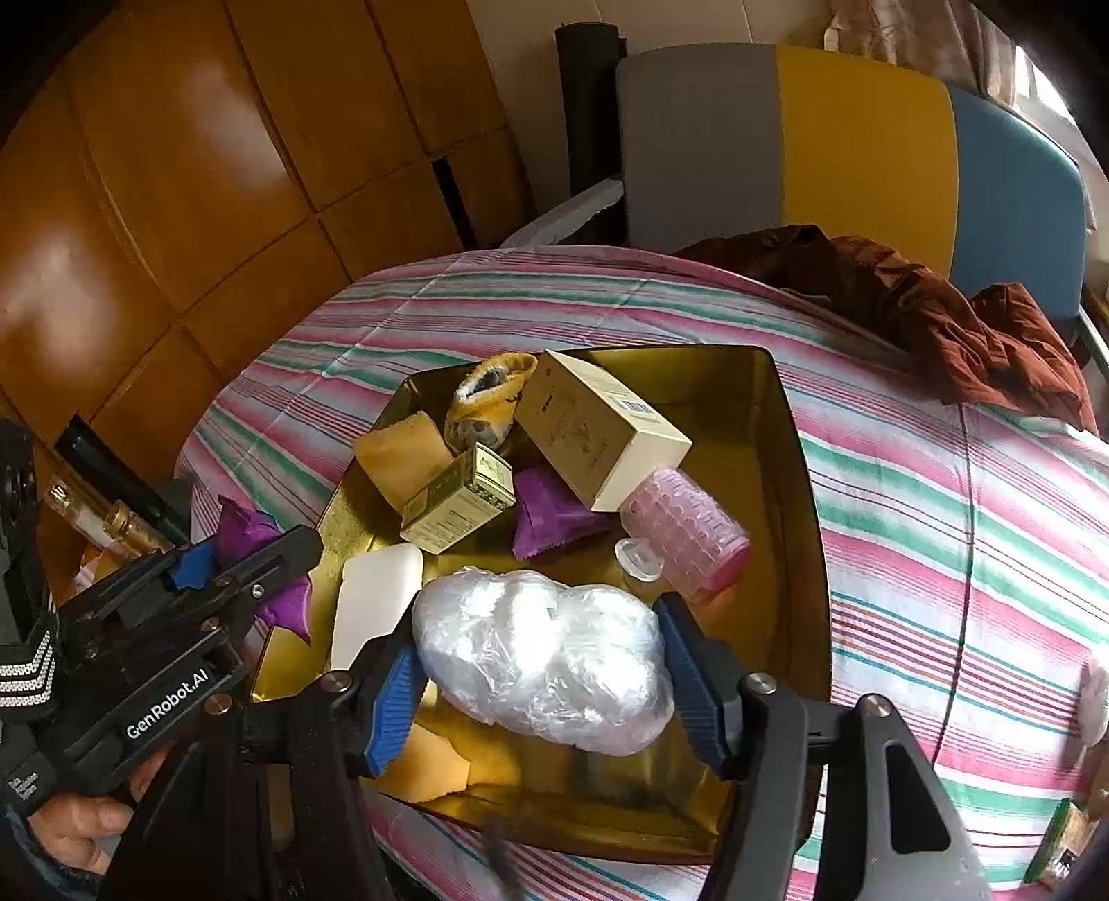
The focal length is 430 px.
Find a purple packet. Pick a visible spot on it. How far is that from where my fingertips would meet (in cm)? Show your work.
Where the fingertips would meet: at (548, 602), depth: about 12.9 cm
Purple packet: at (552, 518), depth: about 23.5 cm
Ahead = object depth - fingertip depth = 23.5 - 12.9 = 10.6 cm
Right of the fingertips: about 0.3 cm
Down from the fingertips: about -1.8 cm
Distance = sqrt(ahead^2 + right^2 + down^2) = sqrt(10.6^2 + 0.3^2 + (-1.8)^2) = 10.8 cm
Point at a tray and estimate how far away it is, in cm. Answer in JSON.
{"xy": [656, 805], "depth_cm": 15.3}
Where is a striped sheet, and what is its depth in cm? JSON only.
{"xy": [899, 470], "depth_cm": 21.7}
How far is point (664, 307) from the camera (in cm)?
38.4
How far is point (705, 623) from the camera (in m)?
0.203
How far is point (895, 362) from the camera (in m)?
0.270
